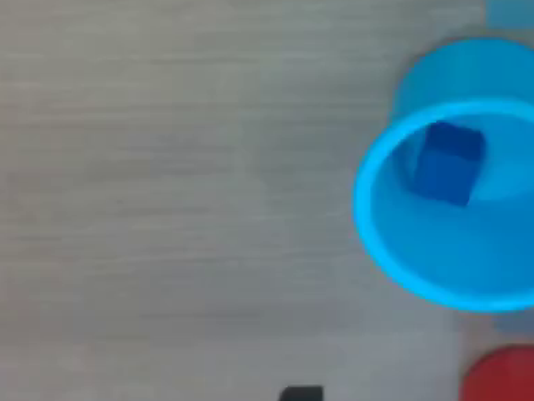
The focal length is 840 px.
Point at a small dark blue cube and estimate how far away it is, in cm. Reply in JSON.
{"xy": [452, 153], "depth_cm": 35.3}
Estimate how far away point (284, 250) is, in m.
0.430
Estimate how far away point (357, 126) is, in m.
0.387
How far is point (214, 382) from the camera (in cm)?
48.5
